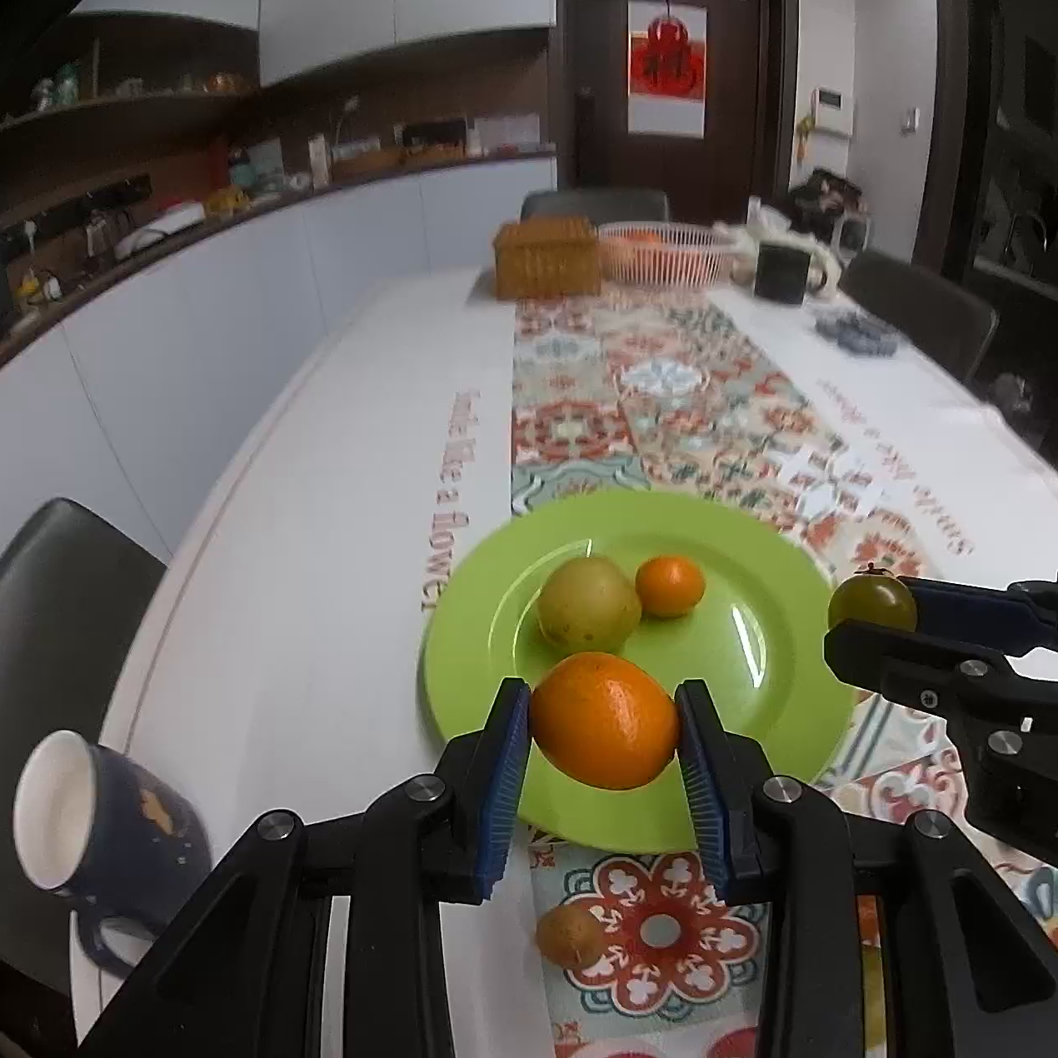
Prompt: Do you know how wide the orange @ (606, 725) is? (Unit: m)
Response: 0.033 m

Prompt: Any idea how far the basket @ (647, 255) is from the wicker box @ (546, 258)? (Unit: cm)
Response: 16.9 cm

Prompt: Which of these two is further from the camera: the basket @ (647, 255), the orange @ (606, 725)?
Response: the basket

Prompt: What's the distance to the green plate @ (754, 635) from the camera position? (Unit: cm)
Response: 26.8 cm

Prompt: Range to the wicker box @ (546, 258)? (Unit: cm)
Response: 65.1 cm

